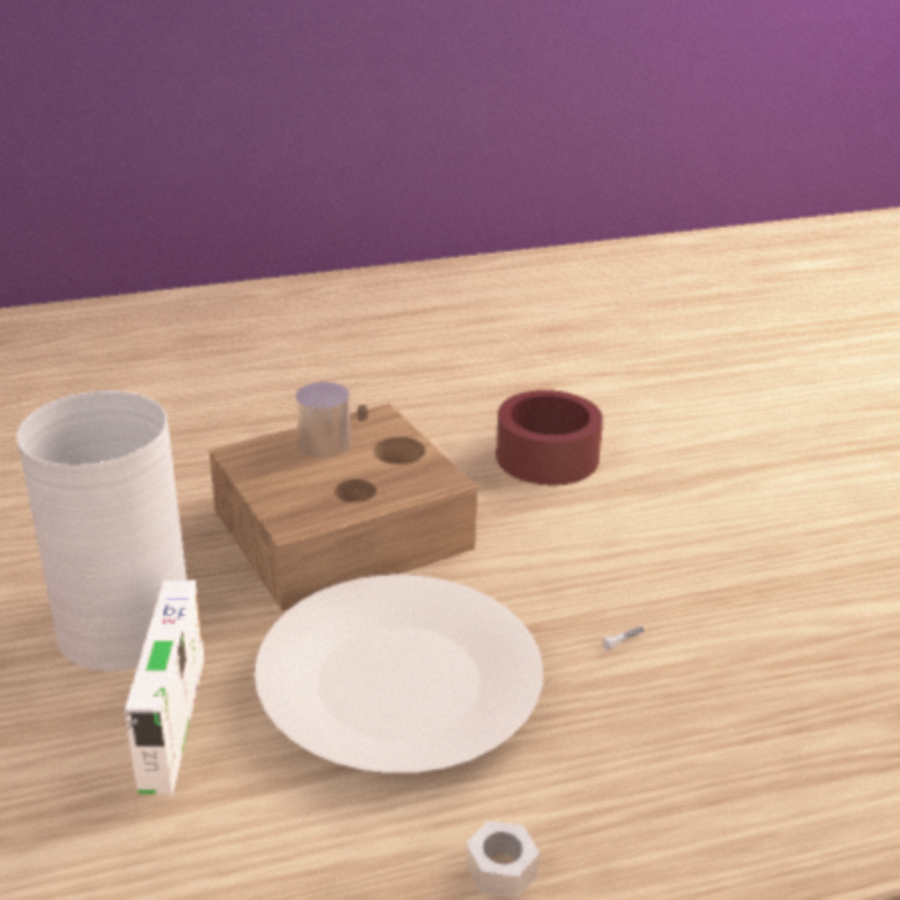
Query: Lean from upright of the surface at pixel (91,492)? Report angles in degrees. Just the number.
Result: 0
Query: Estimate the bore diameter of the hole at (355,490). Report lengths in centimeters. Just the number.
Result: 3.6
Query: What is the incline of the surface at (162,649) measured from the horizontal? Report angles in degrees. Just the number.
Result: 0
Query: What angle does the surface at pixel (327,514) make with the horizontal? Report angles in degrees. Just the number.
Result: 0
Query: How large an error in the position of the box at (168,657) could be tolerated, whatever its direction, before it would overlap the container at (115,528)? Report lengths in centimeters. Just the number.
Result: 0.8
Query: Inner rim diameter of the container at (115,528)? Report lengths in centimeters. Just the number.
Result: 10.4
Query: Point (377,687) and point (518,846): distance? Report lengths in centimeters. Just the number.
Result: 17.6
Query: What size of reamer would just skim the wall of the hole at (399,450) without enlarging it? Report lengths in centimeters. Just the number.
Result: 4.7
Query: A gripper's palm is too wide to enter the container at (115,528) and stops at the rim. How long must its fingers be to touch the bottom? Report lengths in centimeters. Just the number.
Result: 17.7
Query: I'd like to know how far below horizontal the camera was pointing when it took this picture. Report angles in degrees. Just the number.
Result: 32
